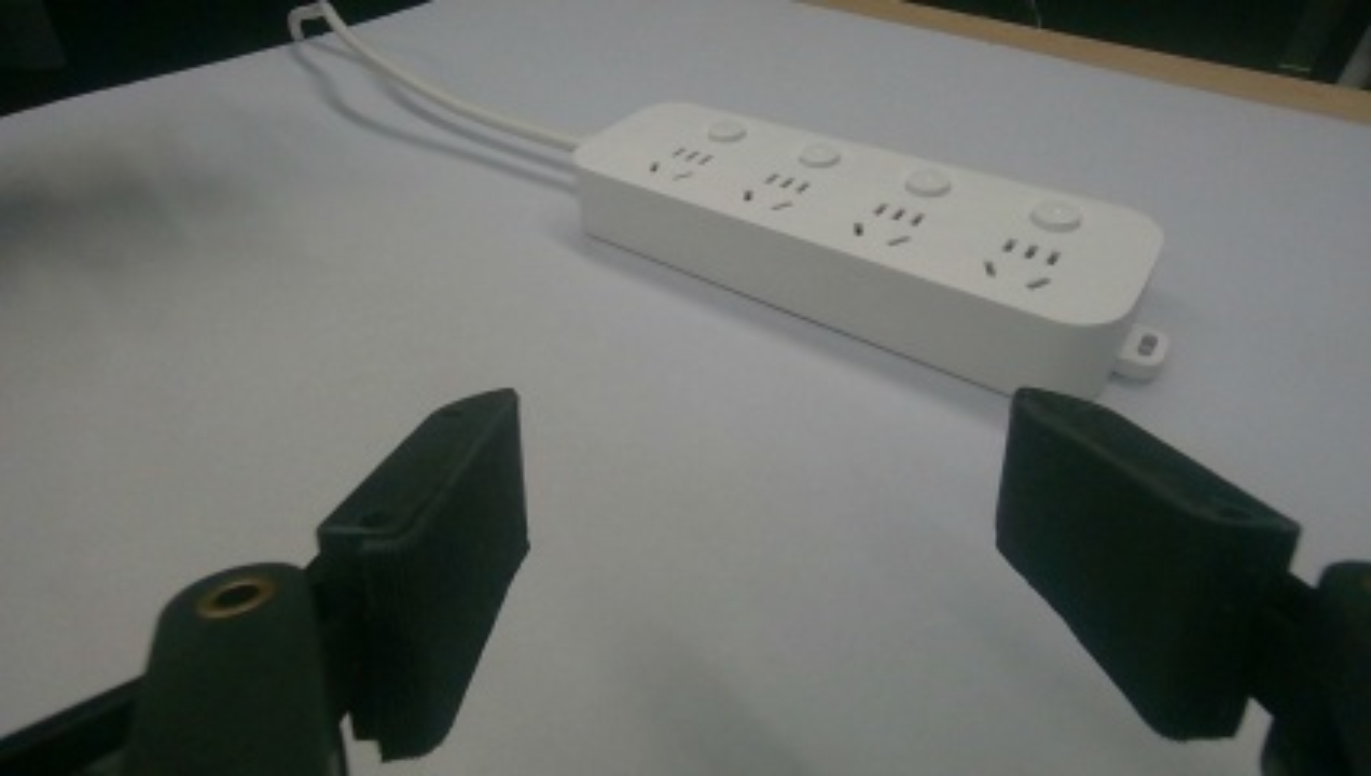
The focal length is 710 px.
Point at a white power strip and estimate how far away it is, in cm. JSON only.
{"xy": [984, 269], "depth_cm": 19.9}
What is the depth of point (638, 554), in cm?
17.6
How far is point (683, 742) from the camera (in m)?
0.143
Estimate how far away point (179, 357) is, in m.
0.245
